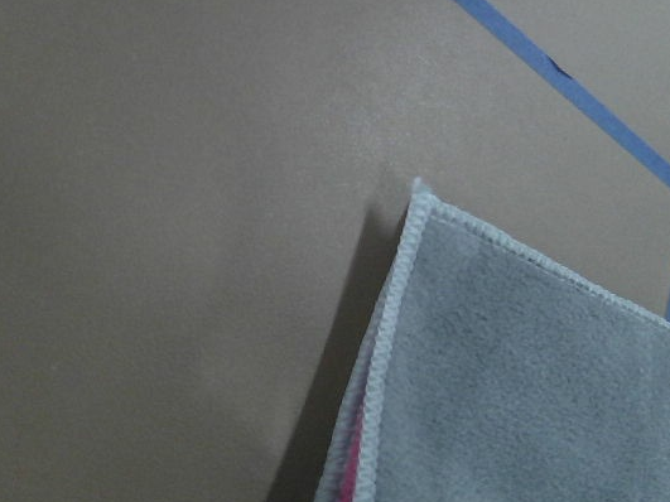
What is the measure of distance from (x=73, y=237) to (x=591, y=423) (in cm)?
17.9

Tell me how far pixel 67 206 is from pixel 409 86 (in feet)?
0.366

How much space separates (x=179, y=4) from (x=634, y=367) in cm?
20.1

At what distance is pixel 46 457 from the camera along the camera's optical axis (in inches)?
5.34

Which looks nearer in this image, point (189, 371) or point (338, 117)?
point (189, 371)

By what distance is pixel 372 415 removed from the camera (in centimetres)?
16.3

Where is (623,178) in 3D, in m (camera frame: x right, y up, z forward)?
(0.120, 0.030, 0.239)

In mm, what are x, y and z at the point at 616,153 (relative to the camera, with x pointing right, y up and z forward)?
(117, 41, 239)

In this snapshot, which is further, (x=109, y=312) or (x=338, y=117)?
(x=338, y=117)

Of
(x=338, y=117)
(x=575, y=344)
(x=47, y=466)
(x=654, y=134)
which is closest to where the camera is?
(x=47, y=466)

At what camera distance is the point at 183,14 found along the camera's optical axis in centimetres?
16.0

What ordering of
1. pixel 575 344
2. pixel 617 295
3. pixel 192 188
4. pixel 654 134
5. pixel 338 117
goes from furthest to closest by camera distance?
pixel 654 134 → pixel 617 295 → pixel 575 344 → pixel 338 117 → pixel 192 188

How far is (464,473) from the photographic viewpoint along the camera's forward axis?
176mm

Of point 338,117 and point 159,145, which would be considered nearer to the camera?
point 159,145

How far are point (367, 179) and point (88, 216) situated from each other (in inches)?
3.18

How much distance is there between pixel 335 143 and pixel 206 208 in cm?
4.5

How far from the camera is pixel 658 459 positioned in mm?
221

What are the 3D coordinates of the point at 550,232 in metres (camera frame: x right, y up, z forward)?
(0.080, 0.007, 0.215)

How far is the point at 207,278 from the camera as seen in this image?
6.15 inches

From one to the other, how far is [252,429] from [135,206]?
66 millimetres

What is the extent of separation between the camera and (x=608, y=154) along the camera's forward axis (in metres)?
0.236

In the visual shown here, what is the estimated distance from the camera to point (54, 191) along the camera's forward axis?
0.464 ft

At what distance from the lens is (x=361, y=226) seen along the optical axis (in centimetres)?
17.9
